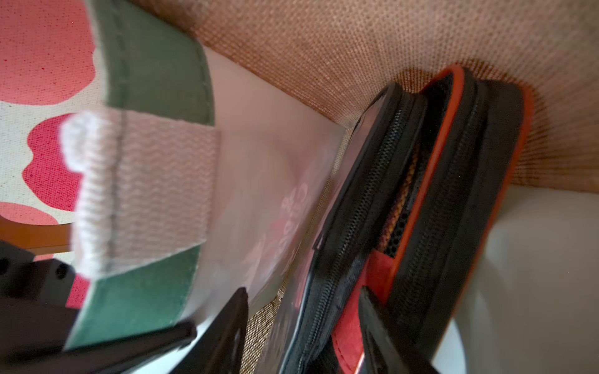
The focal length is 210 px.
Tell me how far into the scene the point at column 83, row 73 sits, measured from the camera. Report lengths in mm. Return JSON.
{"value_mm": 323}

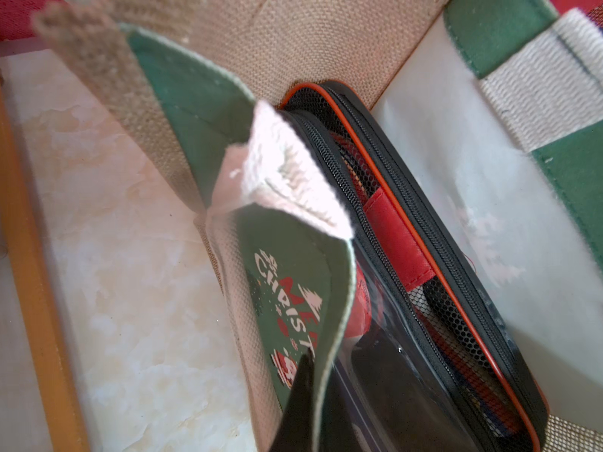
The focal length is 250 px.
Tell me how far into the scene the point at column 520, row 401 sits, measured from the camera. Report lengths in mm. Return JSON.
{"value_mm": 133}

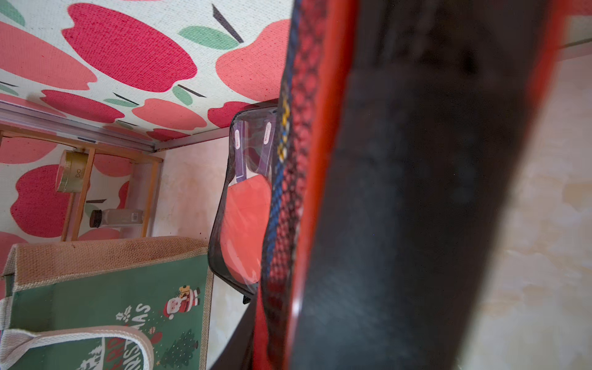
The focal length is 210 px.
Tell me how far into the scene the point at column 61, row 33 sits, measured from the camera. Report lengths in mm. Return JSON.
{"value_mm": 265}

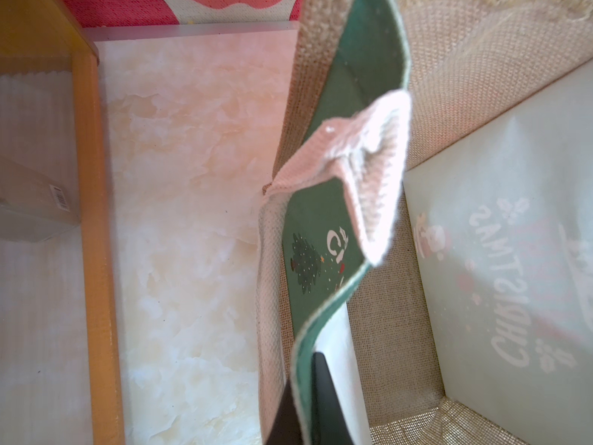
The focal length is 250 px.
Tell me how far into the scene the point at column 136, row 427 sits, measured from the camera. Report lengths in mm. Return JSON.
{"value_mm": 241}

